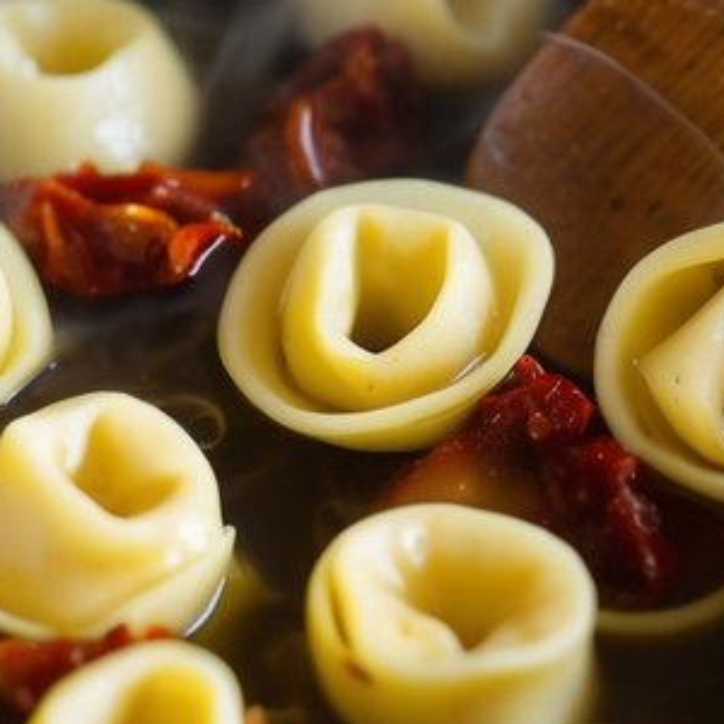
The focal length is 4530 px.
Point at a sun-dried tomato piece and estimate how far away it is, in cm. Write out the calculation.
Location: (563, 483)
Edges: (466, 423), (717, 556)
Apparent span = √((717 - 466)² + (556 - 423)²) = 284 px
Physical span ≈ 2.5 cm
Depth = focal length × physical span / apparent span = 4530 × 2.5 / 284 = 39.9 cm
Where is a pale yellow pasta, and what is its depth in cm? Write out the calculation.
Location: (384, 310)
Edges: (225, 365), (549, 252)
Apparent span = √((549 - 225)² + (365 - 252)²) = 343 px
Physical span ≈ 3.1 cm
Depth = focal length × physical span / apparent span = 4530 × 3.1 / 343 = 40.9 cm
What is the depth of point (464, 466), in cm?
40.3
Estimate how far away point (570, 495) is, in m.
0.400
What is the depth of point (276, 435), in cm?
41.3
